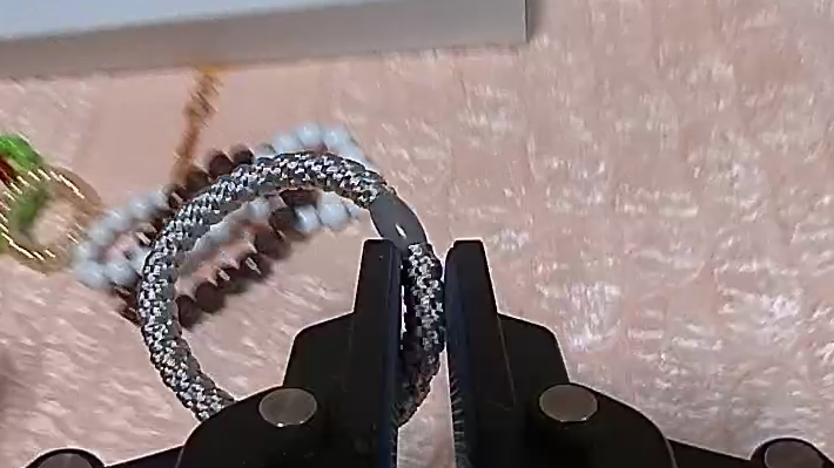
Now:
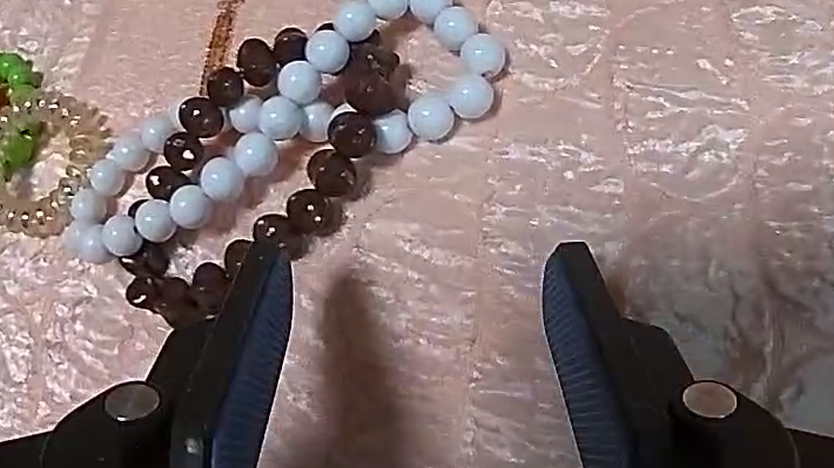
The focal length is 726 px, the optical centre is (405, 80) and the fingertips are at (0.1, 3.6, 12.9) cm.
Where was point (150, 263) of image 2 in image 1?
[139, 291]
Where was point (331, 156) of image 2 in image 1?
[268, 231]
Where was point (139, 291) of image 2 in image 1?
[127, 310]
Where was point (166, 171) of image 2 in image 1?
[151, 233]
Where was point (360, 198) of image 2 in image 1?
[283, 259]
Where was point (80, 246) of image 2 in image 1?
[86, 277]
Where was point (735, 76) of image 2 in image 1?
[527, 201]
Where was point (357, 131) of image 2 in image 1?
[285, 217]
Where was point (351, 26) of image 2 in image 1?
[284, 148]
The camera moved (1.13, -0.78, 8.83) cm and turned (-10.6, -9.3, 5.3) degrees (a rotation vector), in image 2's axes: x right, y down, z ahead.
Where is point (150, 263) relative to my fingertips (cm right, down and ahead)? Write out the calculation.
Match in image 1: (139, 291)
Lens distortion: too large to triangulate
Estimated depth: about 15.3 cm
Right of the camera: about -5.7 cm
Down from the camera: about 4.1 cm
From the fingertips = (right, down, depth) - fingertips = (-5.7, 4.1, 15.3) - (0.1, 3.6, 12.9) = (-5.8, 0.5, 2.4) cm
Between the fingers? no
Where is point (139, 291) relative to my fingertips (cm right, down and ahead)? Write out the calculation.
Match in image 1: (127, 310)
Lens distortion: large, but it has little effect on this depth
Without the rotation = (127, 310) rotated by (10.6, 9.3, -5.3) degrees = (278, 179)
Parallax in x = 278 - 139 = 139 px
Pixels from centre = 278 - 405 = -127 px
Depth = (focal length * move right - pixels from centre * move ahead) / parallax = (726 * 1.13 - (-127) * 8.83) / 139 = (820.38 - (-1121.41)) / 139 = 1941.79 / 139 = 14.0 cm
Right of the camera: about -5.6 cm
Down from the camera: about 4.4 cm
From the fingertips = (right, down, depth) - fingertips = (-5.6, 4.4, 14.0) - (0.1, 3.6, 12.9) = (-5.7, 0.8, 1.1) cm
Between the fingers? no
